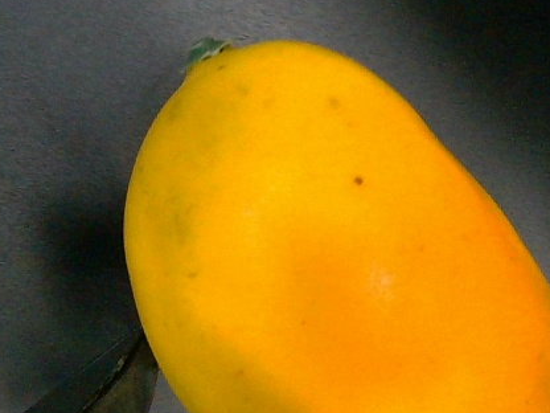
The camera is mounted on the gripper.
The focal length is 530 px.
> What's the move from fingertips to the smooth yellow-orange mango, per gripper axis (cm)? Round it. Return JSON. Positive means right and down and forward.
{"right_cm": 0, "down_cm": -2, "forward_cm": -2}
